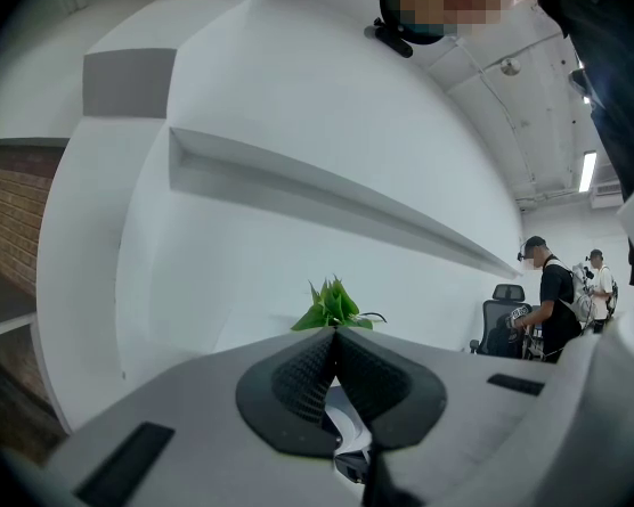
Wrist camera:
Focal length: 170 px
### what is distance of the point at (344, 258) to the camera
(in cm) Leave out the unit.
76.9

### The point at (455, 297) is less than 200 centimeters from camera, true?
Yes.

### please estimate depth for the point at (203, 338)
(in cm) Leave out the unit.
54.0

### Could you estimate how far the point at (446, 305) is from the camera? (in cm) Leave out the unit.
110.7

